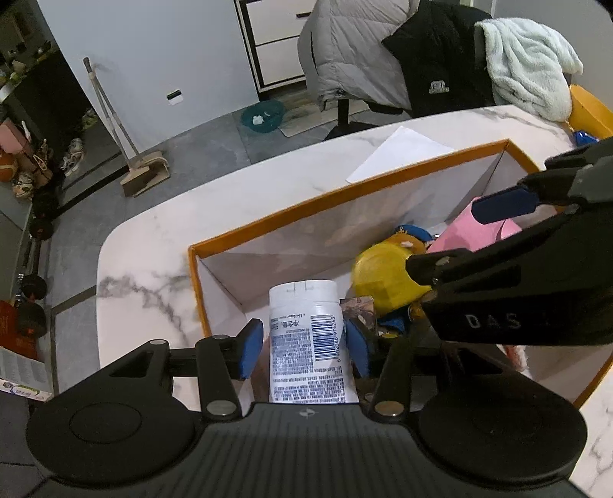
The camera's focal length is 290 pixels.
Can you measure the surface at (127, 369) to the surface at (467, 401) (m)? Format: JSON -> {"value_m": 0.100}
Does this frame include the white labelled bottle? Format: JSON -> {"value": true}
